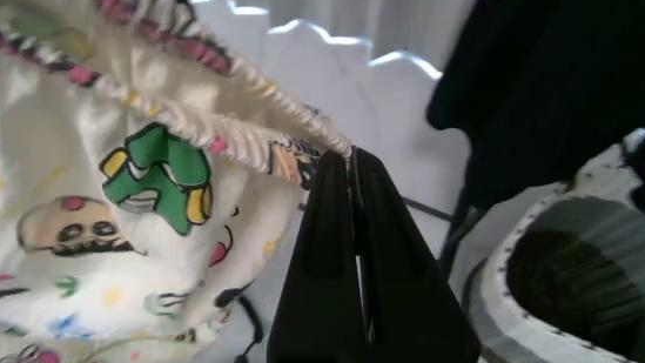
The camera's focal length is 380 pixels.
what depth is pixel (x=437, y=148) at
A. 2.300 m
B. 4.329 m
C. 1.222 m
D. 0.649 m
C
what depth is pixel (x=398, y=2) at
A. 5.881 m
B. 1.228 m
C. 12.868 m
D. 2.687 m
B
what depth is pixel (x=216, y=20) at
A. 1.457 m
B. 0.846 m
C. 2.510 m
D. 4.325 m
A
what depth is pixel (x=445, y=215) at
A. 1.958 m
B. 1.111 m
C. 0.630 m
B
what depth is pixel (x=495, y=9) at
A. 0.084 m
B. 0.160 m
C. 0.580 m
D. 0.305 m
C
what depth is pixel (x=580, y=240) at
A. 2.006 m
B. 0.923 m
B
